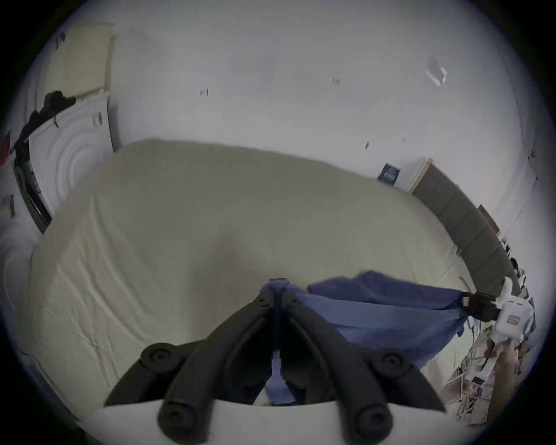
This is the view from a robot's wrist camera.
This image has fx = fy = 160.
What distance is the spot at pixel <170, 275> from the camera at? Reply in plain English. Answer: Somewhere near 26.4 cm.
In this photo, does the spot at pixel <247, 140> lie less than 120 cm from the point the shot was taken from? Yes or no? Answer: Yes
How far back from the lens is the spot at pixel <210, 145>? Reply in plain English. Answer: Around 74.3 cm.
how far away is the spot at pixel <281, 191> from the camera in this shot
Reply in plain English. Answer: Approximately 55.3 cm.
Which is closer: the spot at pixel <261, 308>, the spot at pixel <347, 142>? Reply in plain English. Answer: The spot at pixel <261, 308> is in front.
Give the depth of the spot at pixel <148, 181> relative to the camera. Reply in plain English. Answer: The spot at pixel <148, 181> sits about 42.9 cm away.
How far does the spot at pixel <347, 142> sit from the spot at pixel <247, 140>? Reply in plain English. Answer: I get 58.0 cm.
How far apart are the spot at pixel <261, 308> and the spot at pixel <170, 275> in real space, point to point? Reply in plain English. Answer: I'd say 27.1 cm.
